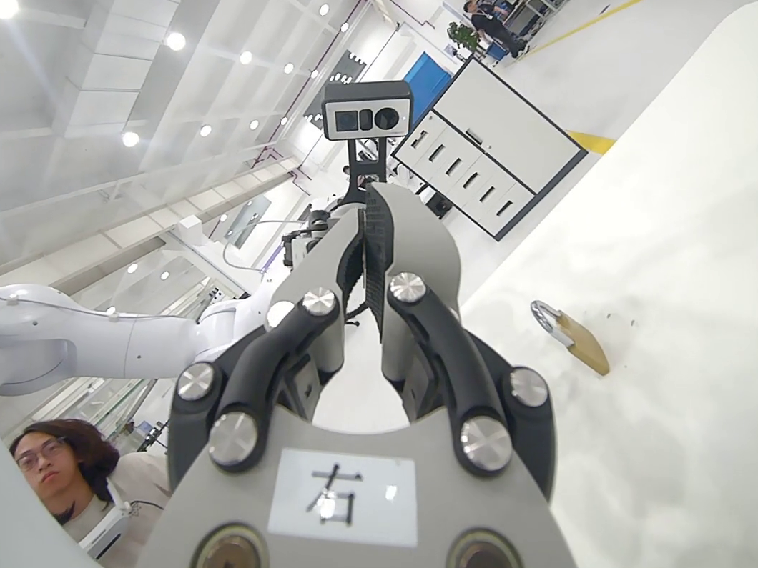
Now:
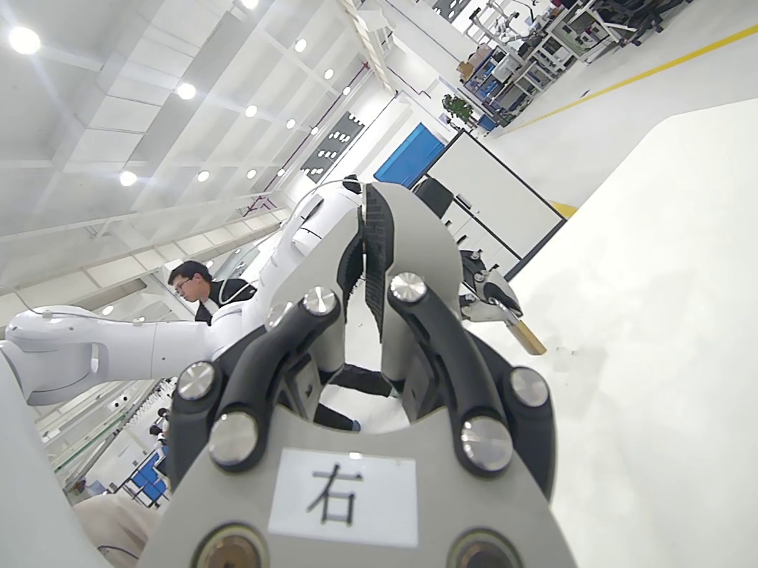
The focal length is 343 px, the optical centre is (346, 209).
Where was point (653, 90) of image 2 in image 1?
[681, 0]
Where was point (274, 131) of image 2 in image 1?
[273, 77]
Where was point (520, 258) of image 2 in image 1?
[535, 194]
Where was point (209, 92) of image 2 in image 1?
[200, 40]
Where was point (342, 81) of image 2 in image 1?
[339, 16]
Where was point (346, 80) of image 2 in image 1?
[343, 15]
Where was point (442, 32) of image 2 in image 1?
out of view
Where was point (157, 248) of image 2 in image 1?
[170, 206]
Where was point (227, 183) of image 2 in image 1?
[231, 136]
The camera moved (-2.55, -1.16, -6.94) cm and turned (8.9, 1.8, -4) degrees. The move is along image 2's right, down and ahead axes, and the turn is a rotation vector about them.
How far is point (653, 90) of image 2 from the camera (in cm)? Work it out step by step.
Same point in image 1: (681, 0)
Lens distortion: too large to triangulate
Estimated depth: about 234.5 cm
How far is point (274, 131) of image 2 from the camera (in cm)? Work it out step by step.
Same point in image 1: (273, 77)
Lens distortion: small
Without the rotation = (273, 77) rotated by (-8.9, -1.8, 4) degrees = (273, 130)
Shift in x = 273 - 274 = -1 px, too small to triangulate
Estimated depth: about 606.7 cm
